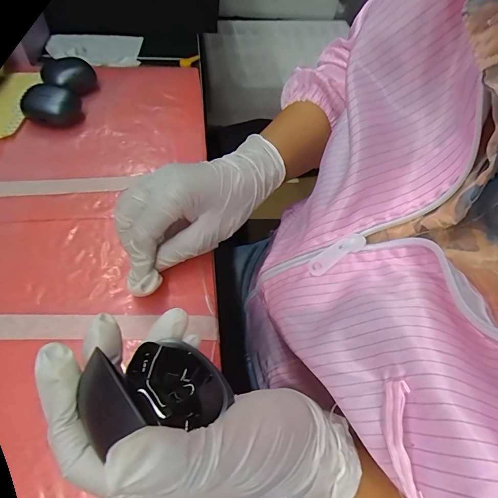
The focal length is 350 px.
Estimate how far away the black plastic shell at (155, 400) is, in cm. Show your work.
Edges: (78, 417), (217, 368)
Real span ≈ 6.4 cm
Span in pixels = √((217 − 78)² + (417 − 368)²) = 147 px
Depth = focal length × real span ÷ span in pixels = 350 × 6.4 ÷ 147 = 15.2 cm
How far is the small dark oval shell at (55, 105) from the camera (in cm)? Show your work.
Edges: (20, 100), (83, 113)
Real span ≈ 6.7 cm
Span in pixels = √((83 − 20)² + (113 − 100)²) = 64 px
Depth = focal length × real span ÷ span in pixels = 350 × 6.7 ÷ 64 = 36.6 cm
